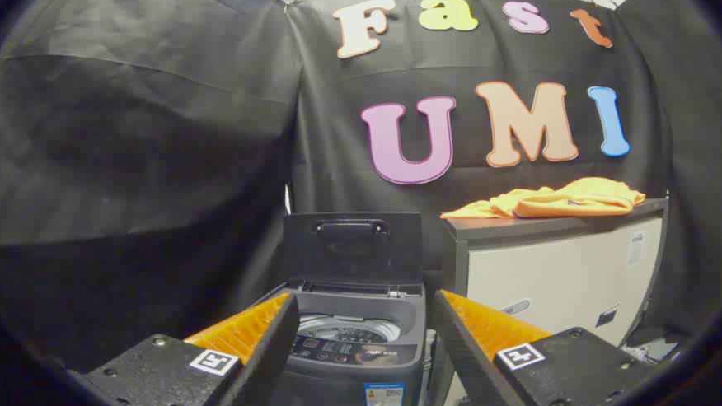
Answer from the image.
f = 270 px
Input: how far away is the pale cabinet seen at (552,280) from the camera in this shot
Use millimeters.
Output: Approximately 275 millimeters
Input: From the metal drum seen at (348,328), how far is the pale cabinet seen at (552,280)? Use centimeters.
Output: Approximately 52.7 centimeters
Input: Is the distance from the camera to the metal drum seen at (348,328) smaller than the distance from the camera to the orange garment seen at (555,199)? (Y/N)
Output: N
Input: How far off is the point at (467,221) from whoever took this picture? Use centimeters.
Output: Approximately 35.4 centimeters
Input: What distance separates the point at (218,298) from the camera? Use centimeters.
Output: Approximately 60.4 centimeters
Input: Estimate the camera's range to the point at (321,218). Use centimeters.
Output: Approximately 65.8 centimeters
